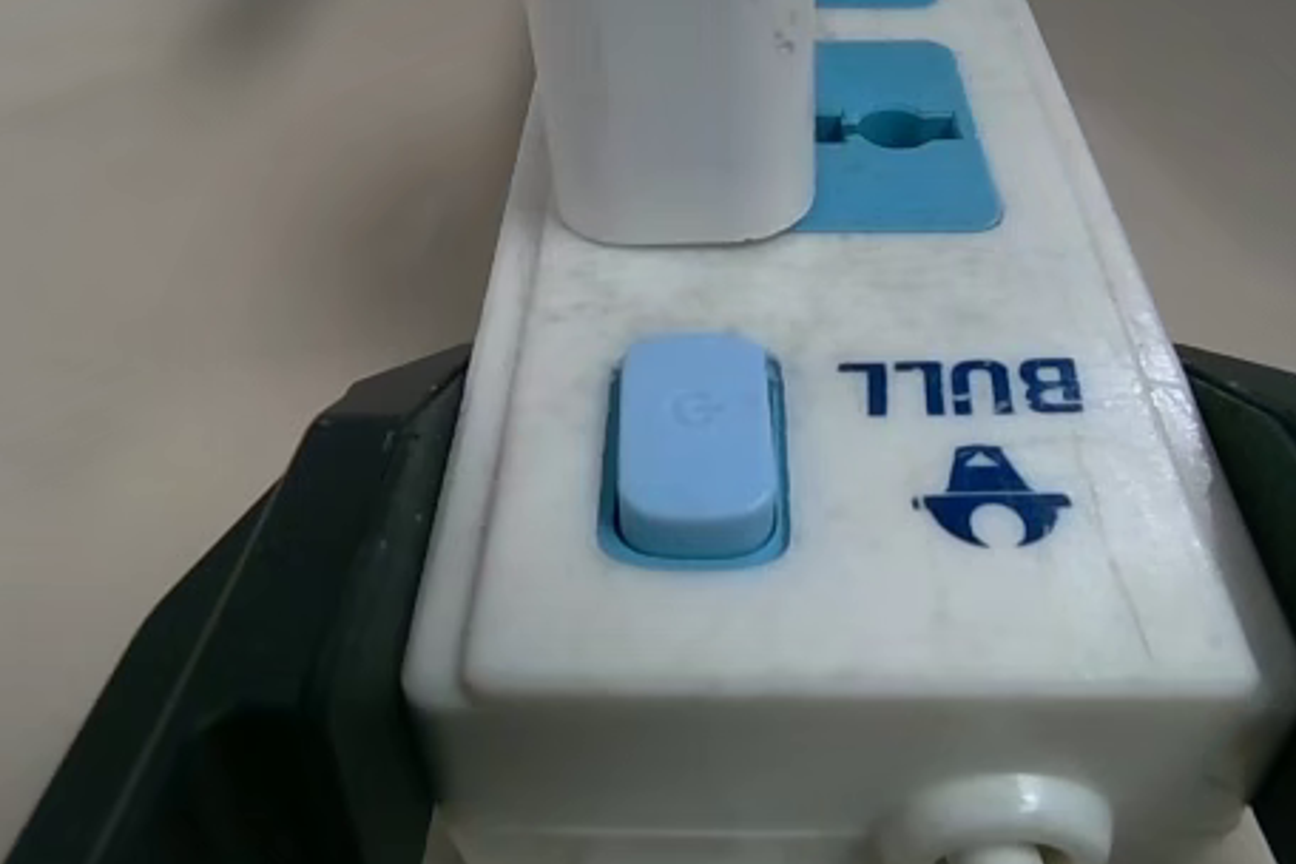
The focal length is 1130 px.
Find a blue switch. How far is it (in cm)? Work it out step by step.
Location: (694, 461)
Endpoints: (615, 447), (780, 447)
Size in pixels = 780 - 615 = 165 px
Real size ~ 1.1 cm
Distance from the camera = focal length * real size / size in pixels = 1130 * 1.1 / 165 = 7.5 cm
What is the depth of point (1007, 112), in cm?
11.2
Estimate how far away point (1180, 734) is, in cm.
6.8
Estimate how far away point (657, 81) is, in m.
0.09
